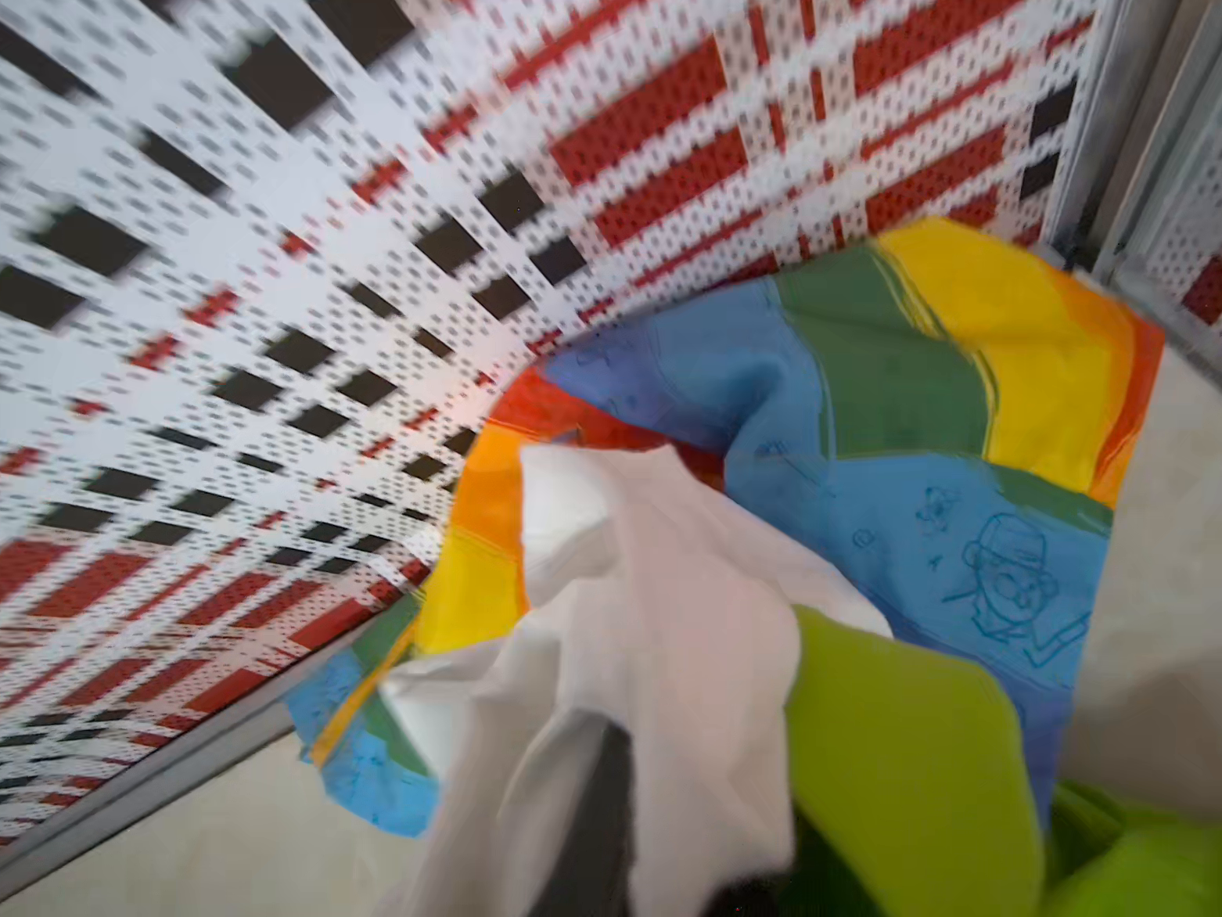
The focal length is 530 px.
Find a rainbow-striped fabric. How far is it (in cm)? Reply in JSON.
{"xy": [904, 393], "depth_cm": 17.7}
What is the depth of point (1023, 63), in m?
0.221
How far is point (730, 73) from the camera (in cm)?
18.9
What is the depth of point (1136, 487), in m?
0.229
